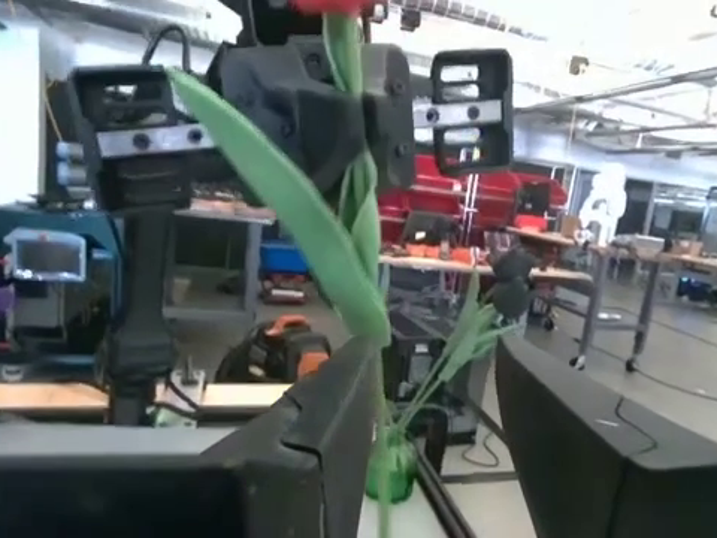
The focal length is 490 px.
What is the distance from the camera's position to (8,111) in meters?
4.475

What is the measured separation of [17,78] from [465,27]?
4.175m

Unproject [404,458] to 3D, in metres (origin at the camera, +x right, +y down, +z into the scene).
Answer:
(0.056, 0.230, 0.581)

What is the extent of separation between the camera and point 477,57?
21.7 cm

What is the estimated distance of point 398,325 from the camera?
251.4cm

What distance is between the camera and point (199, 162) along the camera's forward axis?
204mm

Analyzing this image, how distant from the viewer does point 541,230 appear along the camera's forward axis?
163.59 inches

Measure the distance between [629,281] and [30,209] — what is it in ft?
15.253

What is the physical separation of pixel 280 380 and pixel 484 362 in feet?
3.530

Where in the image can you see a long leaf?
(268, 165)

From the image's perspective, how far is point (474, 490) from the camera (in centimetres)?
200.1

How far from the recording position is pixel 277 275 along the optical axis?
4336 mm

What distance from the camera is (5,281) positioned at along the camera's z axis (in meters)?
2.494

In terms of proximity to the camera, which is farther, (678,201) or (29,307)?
(678,201)

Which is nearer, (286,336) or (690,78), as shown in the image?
(286,336)

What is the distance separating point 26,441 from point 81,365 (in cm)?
231.2

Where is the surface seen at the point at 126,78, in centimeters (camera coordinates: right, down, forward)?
(-8.8, -7.2, 18.8)

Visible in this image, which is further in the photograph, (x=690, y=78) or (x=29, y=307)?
(x=690, y=78)
